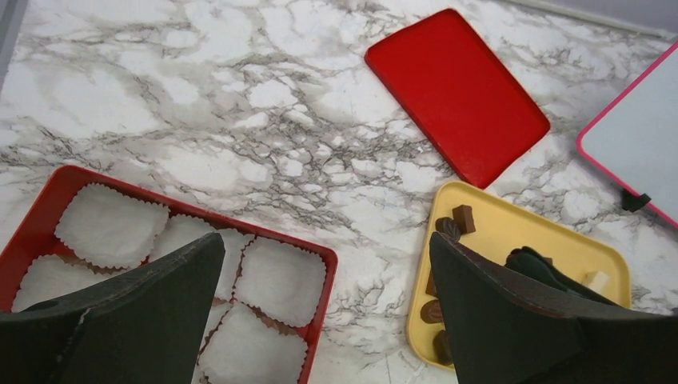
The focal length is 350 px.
Where is the yellow tray at column 512, row 228 left-right relative to the gripper fingers, and how far?
right: 0.23 metres
Tell me the sideways offset of the dark brown oval chocolate at column 445, row 223 relative to the end effector.
right: 0.13 metres
How much more forward travel do the fingers need to be level with the yellow tray at column 512, row 228?
approx. 0.18 metres
